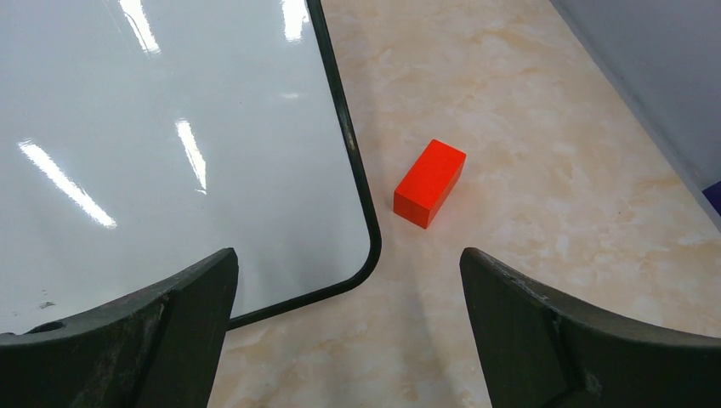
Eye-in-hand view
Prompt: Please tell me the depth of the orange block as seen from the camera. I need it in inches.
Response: 8.9

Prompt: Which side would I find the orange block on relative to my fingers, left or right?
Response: right

